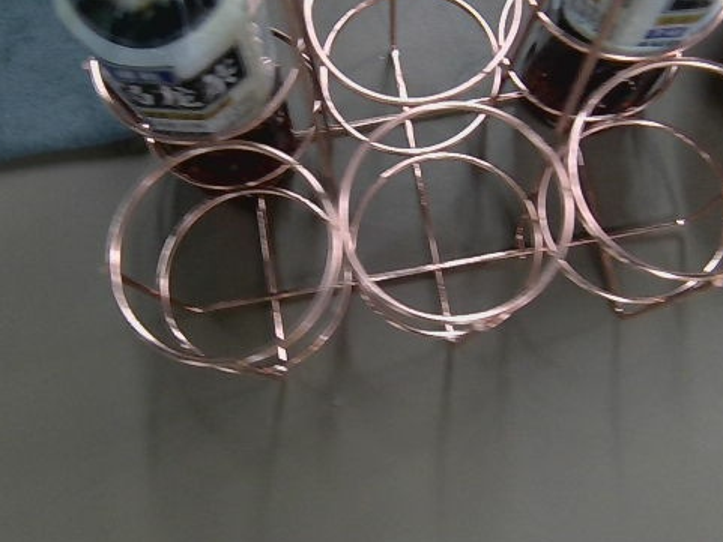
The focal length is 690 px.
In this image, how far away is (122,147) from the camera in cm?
39.3

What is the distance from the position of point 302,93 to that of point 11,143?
162 millimetres

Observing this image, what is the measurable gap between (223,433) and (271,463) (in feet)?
0.097

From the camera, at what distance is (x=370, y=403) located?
362 mm

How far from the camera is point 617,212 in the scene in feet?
1.228

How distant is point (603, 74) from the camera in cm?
30.1

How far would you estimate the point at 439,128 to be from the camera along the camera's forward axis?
388 millimetres

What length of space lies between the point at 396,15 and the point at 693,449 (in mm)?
284

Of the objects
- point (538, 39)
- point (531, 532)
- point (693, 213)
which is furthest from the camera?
point (693, 213)

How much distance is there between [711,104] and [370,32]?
0.636 ft

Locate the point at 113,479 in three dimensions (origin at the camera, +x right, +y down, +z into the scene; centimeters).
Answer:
(-12.8, 10.8, 35.9)

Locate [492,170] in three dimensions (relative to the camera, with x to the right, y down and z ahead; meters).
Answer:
(0.069, -0.053, 0.366)

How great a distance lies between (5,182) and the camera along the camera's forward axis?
392 mm

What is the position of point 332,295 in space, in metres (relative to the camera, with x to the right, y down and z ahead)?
(-0.015, 0.013, 0.371)

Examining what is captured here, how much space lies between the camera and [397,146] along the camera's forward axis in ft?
1.267

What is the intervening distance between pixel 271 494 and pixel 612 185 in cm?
24.4

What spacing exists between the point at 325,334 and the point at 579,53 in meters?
0.183

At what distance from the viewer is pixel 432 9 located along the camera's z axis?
400mm

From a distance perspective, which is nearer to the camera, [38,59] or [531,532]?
[531,532]

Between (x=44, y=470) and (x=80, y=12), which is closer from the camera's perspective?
(x=80, y=12)

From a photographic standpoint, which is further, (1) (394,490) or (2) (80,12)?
(1) (394,490)

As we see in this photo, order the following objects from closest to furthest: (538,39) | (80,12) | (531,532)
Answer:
1. (80,12)
2. (538,39)
3. (531,532)

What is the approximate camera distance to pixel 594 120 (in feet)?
1.065
